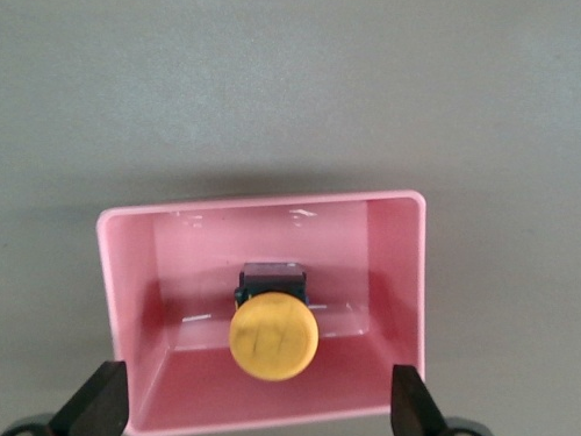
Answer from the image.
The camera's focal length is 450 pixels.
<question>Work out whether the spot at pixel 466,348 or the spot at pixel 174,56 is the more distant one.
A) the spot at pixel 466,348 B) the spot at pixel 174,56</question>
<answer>A</answer>
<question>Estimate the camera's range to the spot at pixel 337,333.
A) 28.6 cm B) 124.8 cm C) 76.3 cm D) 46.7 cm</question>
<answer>A</answer>
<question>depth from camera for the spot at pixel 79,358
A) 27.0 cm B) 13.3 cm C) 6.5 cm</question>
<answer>A</answer>
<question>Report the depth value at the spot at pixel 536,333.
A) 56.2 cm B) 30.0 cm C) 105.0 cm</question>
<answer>B</answer>
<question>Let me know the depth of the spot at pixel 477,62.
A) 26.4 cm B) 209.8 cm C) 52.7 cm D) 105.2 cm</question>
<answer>A</answer>
